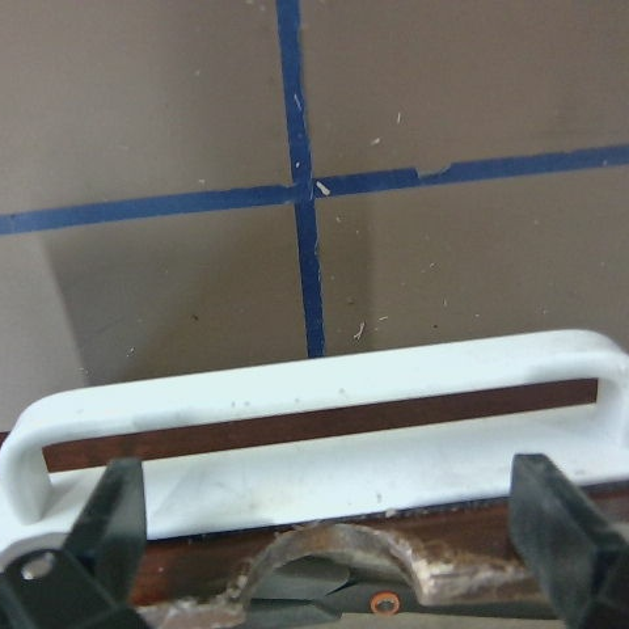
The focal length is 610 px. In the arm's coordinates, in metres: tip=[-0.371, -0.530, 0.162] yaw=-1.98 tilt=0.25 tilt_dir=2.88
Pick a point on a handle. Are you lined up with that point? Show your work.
Handle: at (562, 354)
Where the gripper would land: (299, 247)
Gap right in the picture ~ 0.071 m
Gap up in the picture ~ 0.014 m (as if seen from straight overhead; perspective puts the point's pixel below the landing spot)
Picture right, in the arm's axes = (cos(yaw), sin(yaw)) = (cos(-1.98), sin(-1.98)) = (-0.398, -0.917)
Picture up, in the arm's axes = (-sin(yaw), cos(yaw)) = (0.917, -0.398)
Move = gap right * picture right + gap up * picture up = 0.071 * (-0.398, -0.917) + 0.014 * (0.917, -0.398) = (-0.015, -0.071) m
New position = tip + move = (-0.371, -0.530) + (-0.015, -0.071) = (-0.386, -0.601) m
Length of the move = sqrt((-0.015)**2 + (-0.071)**2) = 0.073 m
Lined up (within 0.02 m)? 0.073 >= 0.02, so no
